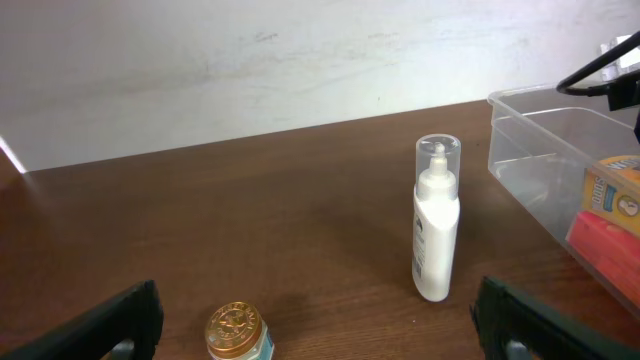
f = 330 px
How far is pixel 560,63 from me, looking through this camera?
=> 60.0 cm
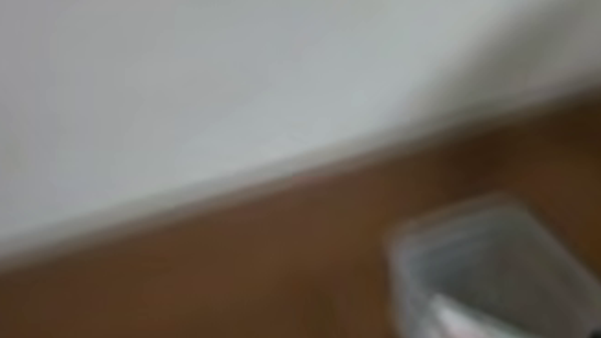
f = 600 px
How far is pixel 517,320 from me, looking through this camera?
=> 55.0 cm
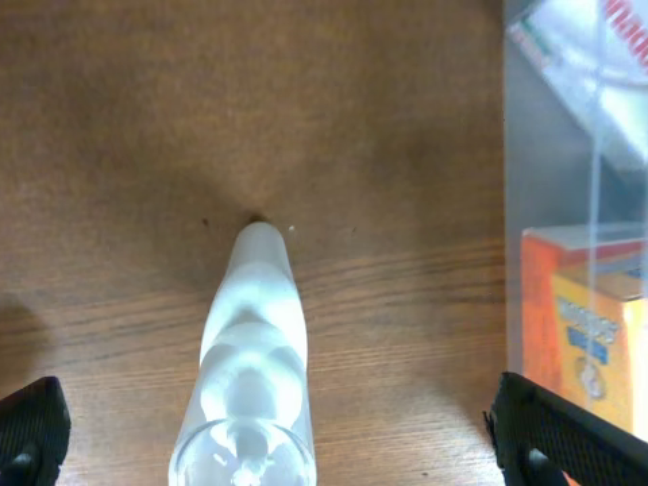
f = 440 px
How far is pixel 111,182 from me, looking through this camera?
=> 20.2 cm
